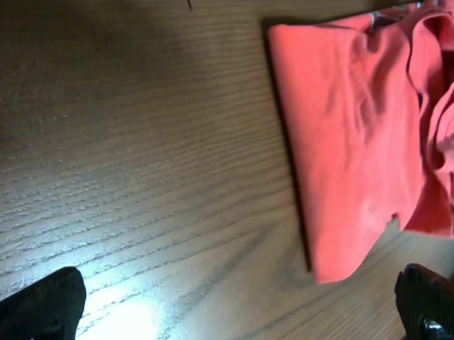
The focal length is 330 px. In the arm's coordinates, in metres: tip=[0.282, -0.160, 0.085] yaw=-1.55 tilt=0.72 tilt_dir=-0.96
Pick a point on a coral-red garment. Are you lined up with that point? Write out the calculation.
Coral-red garment: at (387, 74)
Going straight down, the gripper lands at: (130, 216)
Offset right in the picture ~ 0.181 m
Offset up in the picture ~ 0.088 m
Picture right, in the arm's axes = (cos(yaw), sin(yaw)) = (cos(-1.55), sin(-1.55)) = (0.021, -1.000)
Picture up, in the arm's axes = (-sin(yaw), cos(yaw)) = (1.000, 0.021)
Move = offset right * picture right + offset up * picture up = 0.181 * (0.021, -1.000) + 0.088 * (1.000, 0.021) = (0.092, -0.179) m
New position = tip + move = (0.282, -0.160) + (0.092, -0.179) = (0.374, -0.339) m
Distance to move = sqrt(0.092**2 + (-0.179)**2) = 0.201 m
Lined up (within 0.02 m)? 0.201 >= 0.02, so no
